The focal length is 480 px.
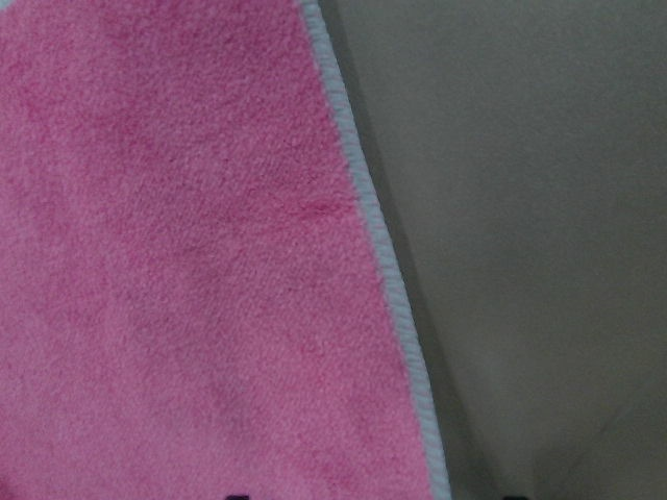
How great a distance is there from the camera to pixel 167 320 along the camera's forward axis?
0.586 feet

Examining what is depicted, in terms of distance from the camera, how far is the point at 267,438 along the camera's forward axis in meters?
0.169

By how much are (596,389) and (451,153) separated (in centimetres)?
8.2

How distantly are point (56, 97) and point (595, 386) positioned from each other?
21.5 centimetres

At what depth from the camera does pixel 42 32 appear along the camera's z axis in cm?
18.8

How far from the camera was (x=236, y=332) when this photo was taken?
170 millimetres

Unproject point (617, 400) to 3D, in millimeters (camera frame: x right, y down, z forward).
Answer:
(82, 44, 139)

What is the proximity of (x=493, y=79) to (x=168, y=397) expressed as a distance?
6.18 inches

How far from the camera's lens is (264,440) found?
0.169 m

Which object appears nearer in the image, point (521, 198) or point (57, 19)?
point (521, 198)

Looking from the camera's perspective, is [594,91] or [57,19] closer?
[594,91]

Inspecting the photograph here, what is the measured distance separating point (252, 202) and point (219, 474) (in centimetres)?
10.0

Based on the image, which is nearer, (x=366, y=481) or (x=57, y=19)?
(x=366, y=481)

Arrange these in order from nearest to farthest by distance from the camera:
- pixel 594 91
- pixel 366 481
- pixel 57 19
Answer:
pixel 594 91 → pixel 366 481 → pixel 57 19

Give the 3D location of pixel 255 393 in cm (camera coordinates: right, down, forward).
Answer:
(-2.7, 5.0, 16.9)

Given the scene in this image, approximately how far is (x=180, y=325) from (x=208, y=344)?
0.013 meters

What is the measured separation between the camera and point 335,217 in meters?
0.157

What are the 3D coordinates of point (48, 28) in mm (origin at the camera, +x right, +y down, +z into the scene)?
(-110, -86, 187)

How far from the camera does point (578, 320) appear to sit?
0.462ft

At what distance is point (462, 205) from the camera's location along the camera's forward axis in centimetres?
14.9

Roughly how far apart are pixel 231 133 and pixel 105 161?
0.054m

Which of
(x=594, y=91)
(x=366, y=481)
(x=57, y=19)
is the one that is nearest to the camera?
(x=594, y=91)

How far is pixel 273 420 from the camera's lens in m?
0.167
